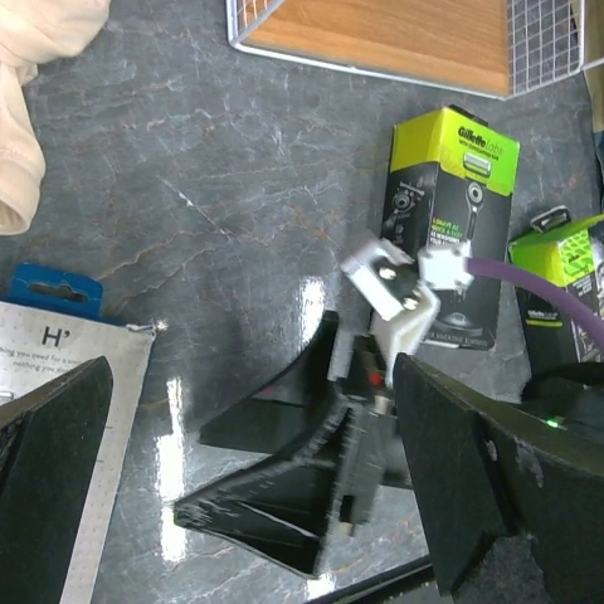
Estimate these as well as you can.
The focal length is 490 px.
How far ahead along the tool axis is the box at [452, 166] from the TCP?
approximately 24.8 cm
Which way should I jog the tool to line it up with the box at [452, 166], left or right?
right
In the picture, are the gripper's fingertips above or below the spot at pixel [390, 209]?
below
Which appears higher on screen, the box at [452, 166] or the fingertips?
the box at [452, 166]
